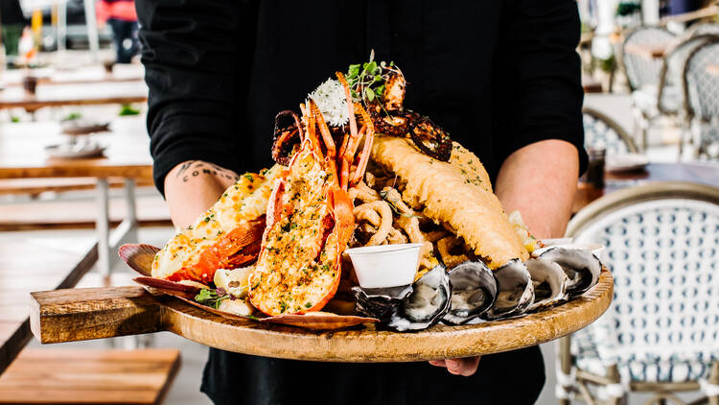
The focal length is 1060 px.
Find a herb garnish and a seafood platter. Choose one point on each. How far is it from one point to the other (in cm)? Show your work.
Herb garnish: pixel (367, 80), depth ≈ 109.7 cm
Seafood platter: pixel (368, 236), depth ≈ 103.7 cm
Gap in the image plane ≈ 16.0 cm
Depth gap = 109.7 - 103.7 = 6.0 cm
Straight-line distance = sqrt(gap in the image plane^2 + depth gap^2) = sqrt(16.0^2 + 6.0^2) = 17.1 cm
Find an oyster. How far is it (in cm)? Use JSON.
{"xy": [424, 302], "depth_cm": 92.2}
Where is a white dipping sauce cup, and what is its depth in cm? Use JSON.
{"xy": [385, 264], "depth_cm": 94.8}
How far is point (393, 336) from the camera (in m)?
0.904
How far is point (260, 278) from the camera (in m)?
1.011
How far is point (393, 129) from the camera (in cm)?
109.0
